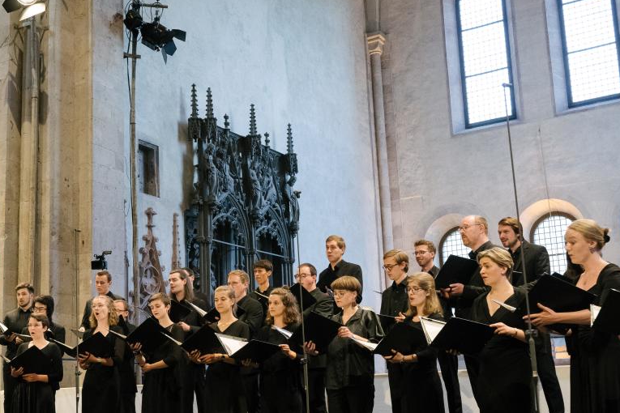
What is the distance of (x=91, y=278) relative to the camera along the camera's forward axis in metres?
10.8

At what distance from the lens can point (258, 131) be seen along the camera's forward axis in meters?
15.4

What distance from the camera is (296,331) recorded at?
6510 mm

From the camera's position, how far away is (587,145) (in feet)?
58.9

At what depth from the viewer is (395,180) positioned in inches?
785

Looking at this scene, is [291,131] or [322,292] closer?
[322,292]

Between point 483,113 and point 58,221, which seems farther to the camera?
point 483,113

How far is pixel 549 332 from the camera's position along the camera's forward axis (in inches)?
240

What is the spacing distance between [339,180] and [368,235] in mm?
1485

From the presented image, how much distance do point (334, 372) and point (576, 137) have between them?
508 inches

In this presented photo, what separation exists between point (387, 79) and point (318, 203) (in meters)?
4.58

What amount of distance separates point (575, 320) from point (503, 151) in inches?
551

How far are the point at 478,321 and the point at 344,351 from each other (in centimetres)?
108

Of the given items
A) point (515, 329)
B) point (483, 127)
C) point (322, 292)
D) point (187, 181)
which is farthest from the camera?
point (483, 127)

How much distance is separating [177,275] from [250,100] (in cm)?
768

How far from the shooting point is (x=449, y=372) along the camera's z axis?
7.98 meters

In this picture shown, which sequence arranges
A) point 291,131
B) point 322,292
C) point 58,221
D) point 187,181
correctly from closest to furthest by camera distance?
1. point 322,292
2. point 58,221
3. point 187,181
4. point 291,131

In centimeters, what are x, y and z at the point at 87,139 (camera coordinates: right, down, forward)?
(-271, -82, 1126)

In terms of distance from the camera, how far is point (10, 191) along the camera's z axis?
1085 centimetres

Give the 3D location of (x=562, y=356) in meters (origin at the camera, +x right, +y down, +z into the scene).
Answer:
(4.05, 2.44, 15.55)

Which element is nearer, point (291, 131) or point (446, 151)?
point (291, 131)

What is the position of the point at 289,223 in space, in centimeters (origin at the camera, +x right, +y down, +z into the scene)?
(-35, 28, 1566)

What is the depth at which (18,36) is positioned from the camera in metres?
11.3
